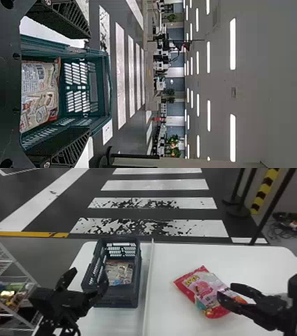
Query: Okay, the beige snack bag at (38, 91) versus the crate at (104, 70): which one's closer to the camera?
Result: beige snack bag
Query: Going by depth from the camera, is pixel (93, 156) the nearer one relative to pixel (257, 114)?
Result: Yes.
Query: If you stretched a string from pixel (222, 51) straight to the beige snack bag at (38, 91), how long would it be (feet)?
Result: 16.7
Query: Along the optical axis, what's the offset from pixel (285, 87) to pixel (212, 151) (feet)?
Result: 11.7
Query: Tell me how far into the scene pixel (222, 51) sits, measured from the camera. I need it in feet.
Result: 15.2
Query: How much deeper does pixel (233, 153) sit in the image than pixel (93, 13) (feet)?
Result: 5.3
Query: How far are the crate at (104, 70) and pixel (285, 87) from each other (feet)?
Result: 8.8
